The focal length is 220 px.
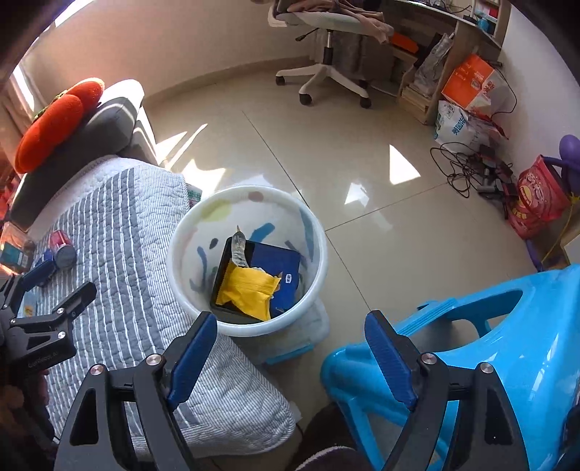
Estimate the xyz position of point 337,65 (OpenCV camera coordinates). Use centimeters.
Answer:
(29.8, -121.1, 102.5)

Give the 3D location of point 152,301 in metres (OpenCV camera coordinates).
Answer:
(-0.183, 0.062, 0.250)

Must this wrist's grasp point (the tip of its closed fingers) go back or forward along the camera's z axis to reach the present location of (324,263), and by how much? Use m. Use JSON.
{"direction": "forward", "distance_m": 0.109}

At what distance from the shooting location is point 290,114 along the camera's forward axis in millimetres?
880

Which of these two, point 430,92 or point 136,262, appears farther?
point 430,92

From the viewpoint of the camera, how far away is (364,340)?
0.489m

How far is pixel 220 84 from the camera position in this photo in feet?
3.561

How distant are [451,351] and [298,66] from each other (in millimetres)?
1812

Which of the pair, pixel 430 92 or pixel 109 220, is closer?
pixel 109 220

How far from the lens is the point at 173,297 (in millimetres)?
254

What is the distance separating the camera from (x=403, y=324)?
1.263 feet

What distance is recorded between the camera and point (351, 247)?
1.949 ft

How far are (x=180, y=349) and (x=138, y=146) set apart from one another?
0.667 m

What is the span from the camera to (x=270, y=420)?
22.6 cm

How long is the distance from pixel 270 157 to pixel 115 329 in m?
0.712

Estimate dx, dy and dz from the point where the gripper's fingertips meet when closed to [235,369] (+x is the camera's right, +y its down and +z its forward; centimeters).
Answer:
(-7.2, 11.0, 12.2)

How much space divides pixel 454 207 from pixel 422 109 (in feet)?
2.139

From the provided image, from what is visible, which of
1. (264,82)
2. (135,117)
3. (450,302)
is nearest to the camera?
(450,302)

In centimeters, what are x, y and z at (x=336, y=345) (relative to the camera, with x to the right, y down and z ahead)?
(10.6, 21.2, 48.7)

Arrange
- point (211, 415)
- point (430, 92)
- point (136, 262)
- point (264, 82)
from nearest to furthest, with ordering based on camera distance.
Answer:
point (211, 415)
point (136, 262)
point (430, 92)
point (264, 82)

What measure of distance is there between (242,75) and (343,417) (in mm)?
1827

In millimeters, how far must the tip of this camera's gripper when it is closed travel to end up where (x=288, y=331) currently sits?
266

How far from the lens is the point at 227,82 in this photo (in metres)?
1.097

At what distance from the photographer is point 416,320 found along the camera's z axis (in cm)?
36.5

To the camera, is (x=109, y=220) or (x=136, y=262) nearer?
(x=136, y=262)

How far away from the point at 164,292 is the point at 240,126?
0.846 m

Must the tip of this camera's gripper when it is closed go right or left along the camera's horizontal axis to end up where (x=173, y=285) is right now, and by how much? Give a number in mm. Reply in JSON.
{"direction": "left", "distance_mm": 130}
